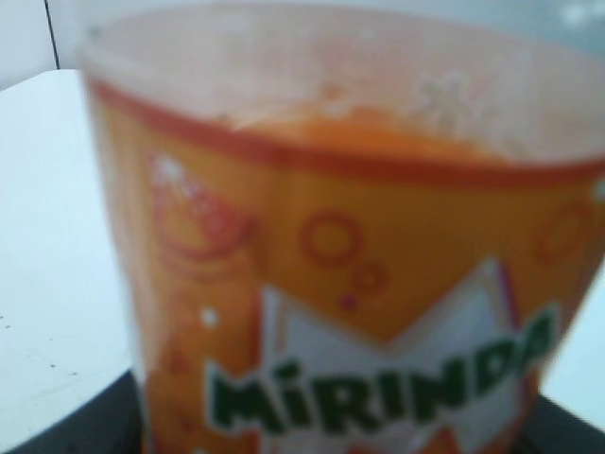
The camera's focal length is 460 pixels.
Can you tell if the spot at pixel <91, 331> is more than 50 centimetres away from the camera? no
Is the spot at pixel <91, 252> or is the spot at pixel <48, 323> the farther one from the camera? the spot at pixel <91, 252>
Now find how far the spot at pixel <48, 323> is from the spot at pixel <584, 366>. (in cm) ~24.0 centimetres
